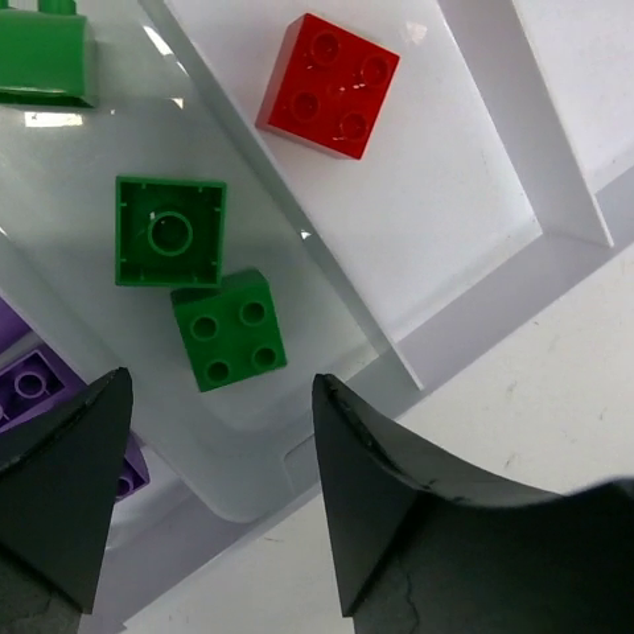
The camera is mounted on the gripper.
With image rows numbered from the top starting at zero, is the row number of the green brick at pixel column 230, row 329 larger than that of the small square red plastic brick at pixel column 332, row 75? yes
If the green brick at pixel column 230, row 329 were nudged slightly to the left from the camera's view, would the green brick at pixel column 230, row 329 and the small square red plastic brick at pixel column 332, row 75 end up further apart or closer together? further apart
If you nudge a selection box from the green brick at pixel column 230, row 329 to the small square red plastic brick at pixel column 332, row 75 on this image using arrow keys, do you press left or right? right
